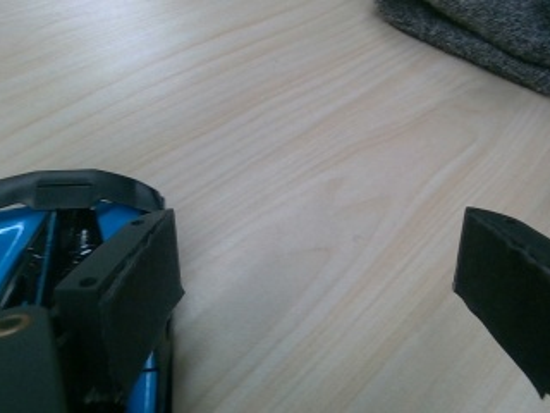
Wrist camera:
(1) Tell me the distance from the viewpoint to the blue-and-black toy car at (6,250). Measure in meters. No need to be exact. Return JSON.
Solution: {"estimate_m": 0.12}
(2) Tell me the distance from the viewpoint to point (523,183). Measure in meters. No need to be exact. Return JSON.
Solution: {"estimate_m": 0.19}
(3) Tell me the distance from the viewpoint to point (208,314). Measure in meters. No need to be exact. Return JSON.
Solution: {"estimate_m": 0.14}
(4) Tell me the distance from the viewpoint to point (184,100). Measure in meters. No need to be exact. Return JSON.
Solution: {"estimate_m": 0.19}
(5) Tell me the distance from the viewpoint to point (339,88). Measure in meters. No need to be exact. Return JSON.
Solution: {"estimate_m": 0.21}
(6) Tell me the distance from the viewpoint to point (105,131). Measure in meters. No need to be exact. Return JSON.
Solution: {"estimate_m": 0.18}
